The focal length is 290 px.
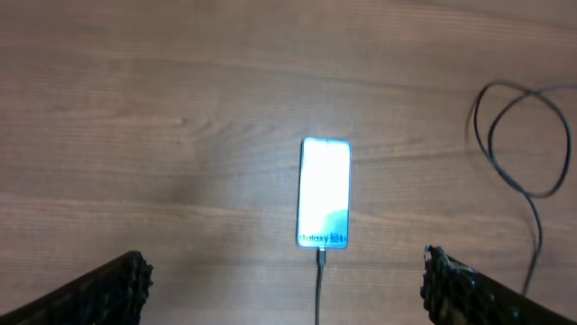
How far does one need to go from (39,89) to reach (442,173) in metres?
0.608

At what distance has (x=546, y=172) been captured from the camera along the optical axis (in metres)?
0.518

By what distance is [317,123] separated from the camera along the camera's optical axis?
0.455 meters

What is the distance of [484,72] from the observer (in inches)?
20.69

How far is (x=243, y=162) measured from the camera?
42.7 centimetres

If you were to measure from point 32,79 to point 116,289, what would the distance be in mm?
457

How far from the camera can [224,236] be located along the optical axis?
0.408 m

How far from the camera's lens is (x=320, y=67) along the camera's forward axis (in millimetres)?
469

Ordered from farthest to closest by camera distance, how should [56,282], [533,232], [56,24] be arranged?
[533,232]
[56,24]
[56,282]

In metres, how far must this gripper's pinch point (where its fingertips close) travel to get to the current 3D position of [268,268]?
0.338

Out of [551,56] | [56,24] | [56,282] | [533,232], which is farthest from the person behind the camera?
[551,56]

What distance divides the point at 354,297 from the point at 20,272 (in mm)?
439

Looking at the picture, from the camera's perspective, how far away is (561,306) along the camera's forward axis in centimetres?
48.6

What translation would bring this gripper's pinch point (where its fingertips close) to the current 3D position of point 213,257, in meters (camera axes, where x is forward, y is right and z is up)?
(0.306, -0.104, -0.096)

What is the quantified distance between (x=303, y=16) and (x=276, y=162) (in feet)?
0.803

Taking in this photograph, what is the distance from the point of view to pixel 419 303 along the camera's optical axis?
17.47 inches

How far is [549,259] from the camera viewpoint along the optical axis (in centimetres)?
49.5

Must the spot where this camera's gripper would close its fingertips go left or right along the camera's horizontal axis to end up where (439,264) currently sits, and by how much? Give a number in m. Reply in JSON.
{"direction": "right", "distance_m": 0.046}

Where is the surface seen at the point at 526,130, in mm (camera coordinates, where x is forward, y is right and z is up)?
(524, 430, 59)

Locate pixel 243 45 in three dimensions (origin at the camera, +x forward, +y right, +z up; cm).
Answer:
(45.2, -7.0, 18.1)

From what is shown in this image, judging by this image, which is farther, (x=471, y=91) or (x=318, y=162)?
(x=471, y=91)

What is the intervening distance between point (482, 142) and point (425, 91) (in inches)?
5.25

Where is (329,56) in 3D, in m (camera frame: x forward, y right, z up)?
(0.475, 0.065, 0.173)

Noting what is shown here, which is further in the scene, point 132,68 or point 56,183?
point 132,68

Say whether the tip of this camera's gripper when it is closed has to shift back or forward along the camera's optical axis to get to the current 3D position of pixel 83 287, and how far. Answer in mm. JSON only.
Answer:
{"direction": "back", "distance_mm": 26}

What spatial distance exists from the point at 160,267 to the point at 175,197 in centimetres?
9.5

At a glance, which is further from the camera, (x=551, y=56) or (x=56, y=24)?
(x=551, y=56)
